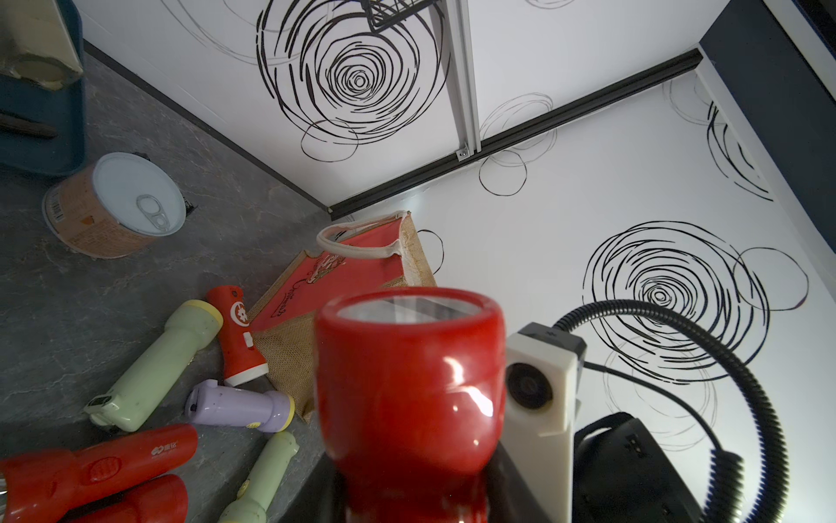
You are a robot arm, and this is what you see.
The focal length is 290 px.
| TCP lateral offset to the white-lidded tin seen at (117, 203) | left: 25 cm |
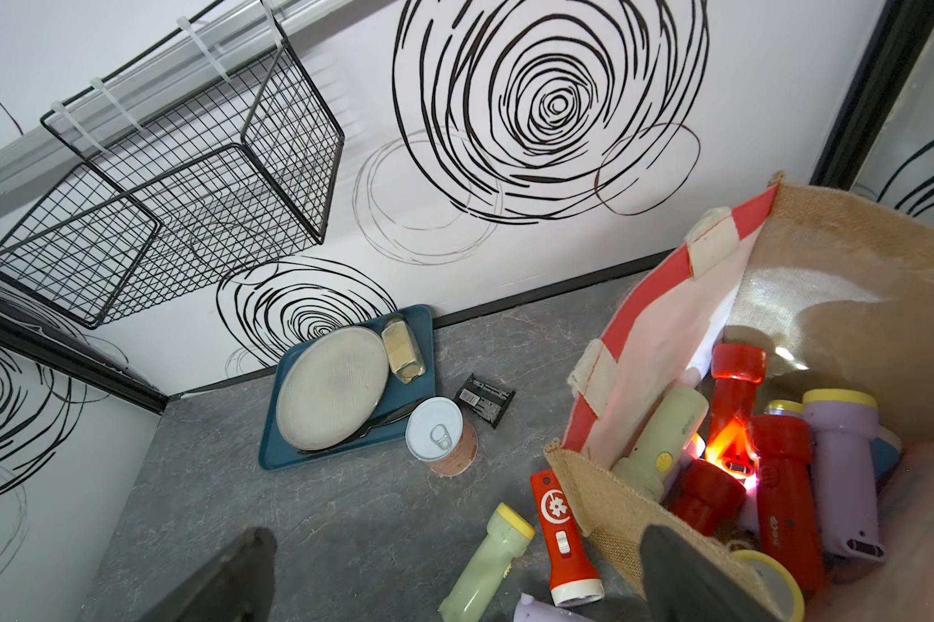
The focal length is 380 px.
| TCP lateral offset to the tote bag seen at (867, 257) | right: 26 cm |
